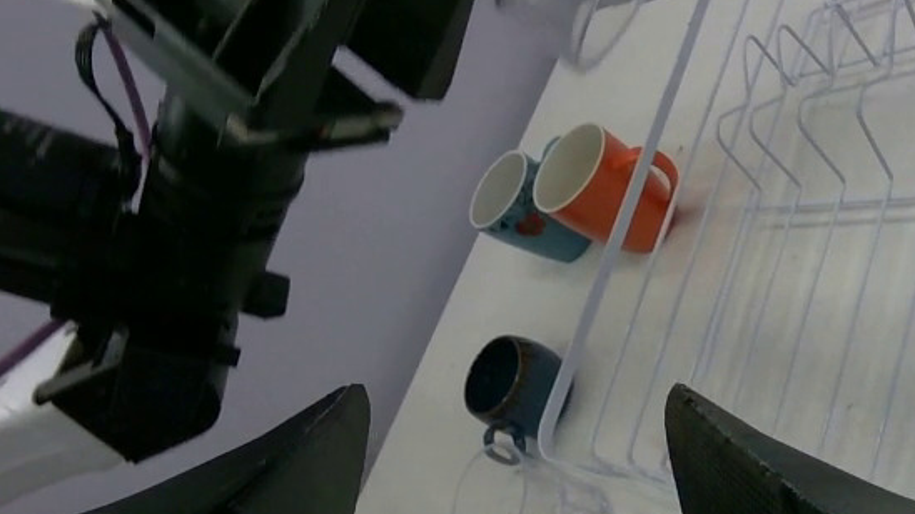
Input: Point to a rack, then give the depth in centimeters. Don't guess: give "unknown" if it isn't shown.
Output: (874, 232), 40.3cm
Input: Estimate the camera's range to the light blue mug. [centimeters]
Don't guess: give "unknown" if it isn't shown.
Output: 57.9
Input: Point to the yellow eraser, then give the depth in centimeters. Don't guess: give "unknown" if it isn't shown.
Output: unknown
